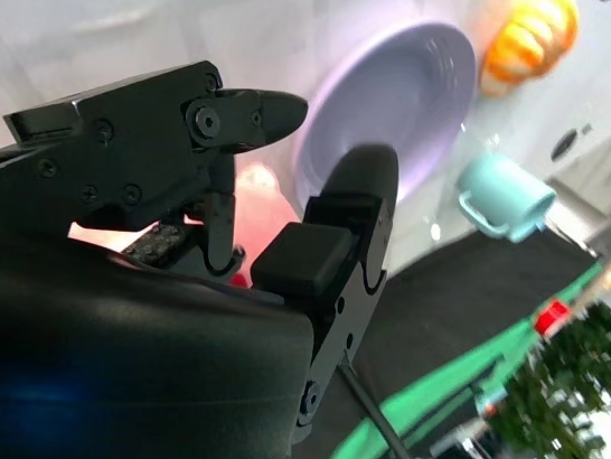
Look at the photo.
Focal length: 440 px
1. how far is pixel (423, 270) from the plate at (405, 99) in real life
about 643 mm
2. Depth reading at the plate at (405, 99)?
about 391 mm
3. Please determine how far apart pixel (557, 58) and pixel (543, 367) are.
about 4098 mm
